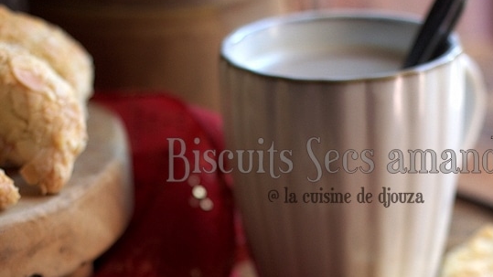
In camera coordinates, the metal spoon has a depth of 48 centimeters.
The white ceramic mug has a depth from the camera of 47 centimeters.
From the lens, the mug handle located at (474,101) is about 52 centimeters away.
